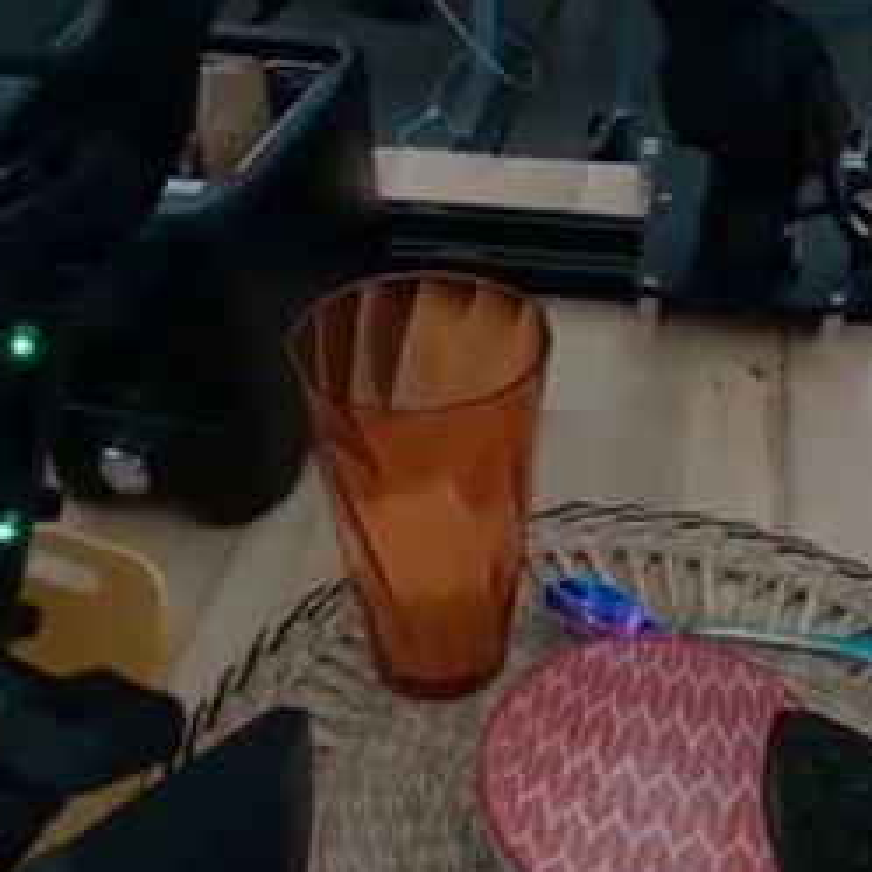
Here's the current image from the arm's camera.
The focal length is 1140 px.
Q1. Which half of the frame is the worse place to drop a tool that must not touch the spoon at (583, 600), right or left?
A1. right

Q2. After rotating the image 360 degrees, does the spoon at (583, 600) appear to the left of the cup at (421, 348)?
A2. no

Q3. Within the frame, could more equal-width items be lined up side by side to the left of the bowl at (625, 740) than to its right?
A3. yes

Q4. Does a leftward nudge carry the bowl at (625, 740) away from the centre or toward the centre of the image?
A4. toward the centre

